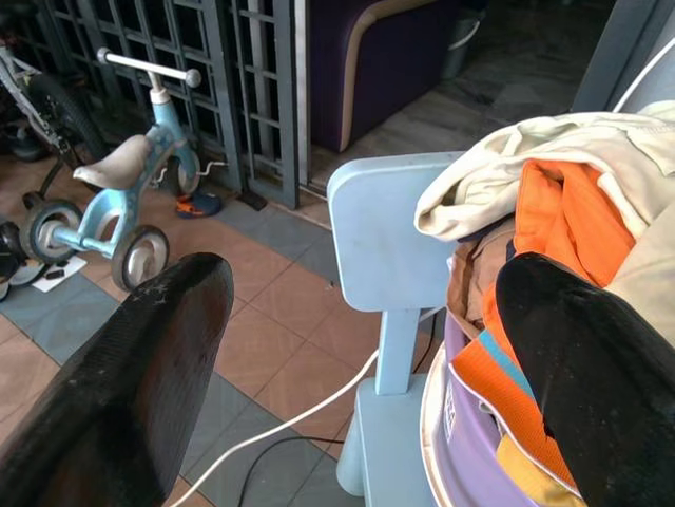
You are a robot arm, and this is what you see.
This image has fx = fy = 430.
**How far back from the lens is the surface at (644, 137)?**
0.272 meters

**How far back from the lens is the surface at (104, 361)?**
0.060 meters

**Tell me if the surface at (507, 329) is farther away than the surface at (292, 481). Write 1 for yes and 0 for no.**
0

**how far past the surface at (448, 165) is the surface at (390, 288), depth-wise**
0.081 meters

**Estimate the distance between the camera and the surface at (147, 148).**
1.168 meters

